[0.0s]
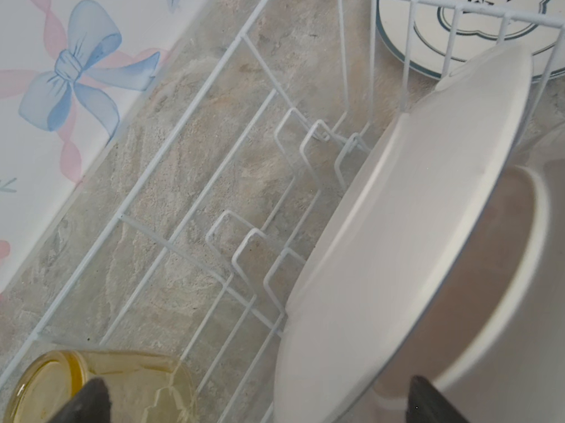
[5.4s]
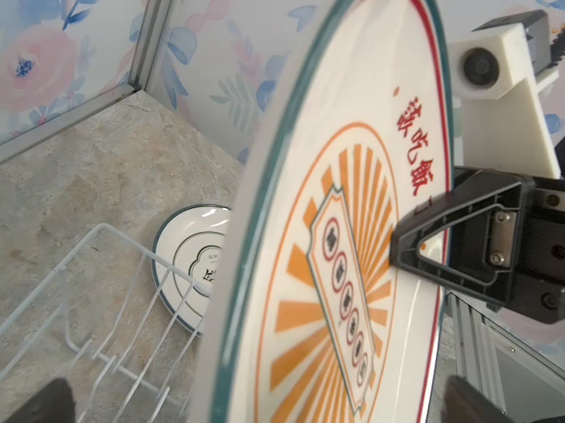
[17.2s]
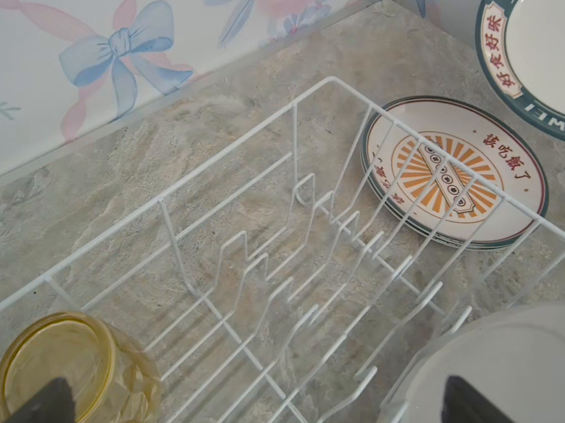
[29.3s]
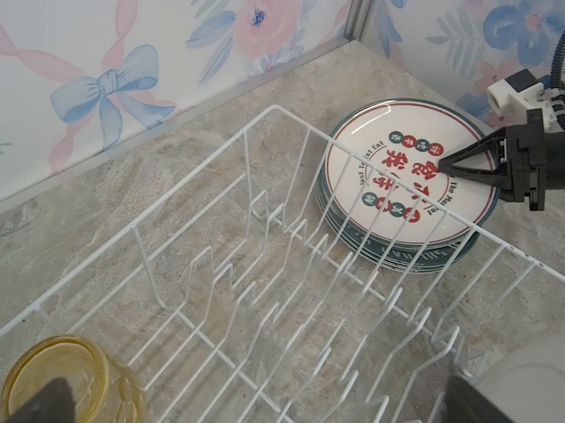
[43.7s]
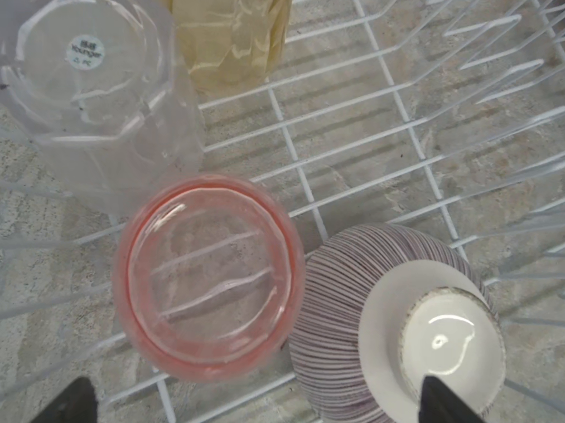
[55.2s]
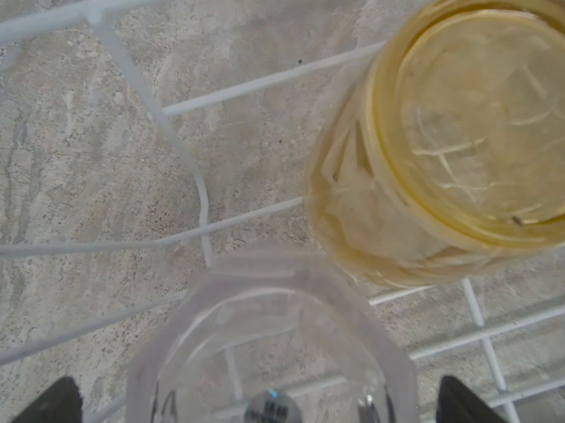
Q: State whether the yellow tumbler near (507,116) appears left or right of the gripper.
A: right
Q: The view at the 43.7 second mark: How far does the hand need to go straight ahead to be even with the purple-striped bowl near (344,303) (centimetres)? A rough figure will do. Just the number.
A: 7
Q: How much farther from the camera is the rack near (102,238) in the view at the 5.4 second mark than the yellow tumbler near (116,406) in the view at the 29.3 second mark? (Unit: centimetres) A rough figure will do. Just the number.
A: 21
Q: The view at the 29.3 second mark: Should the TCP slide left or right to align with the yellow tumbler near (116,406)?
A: left
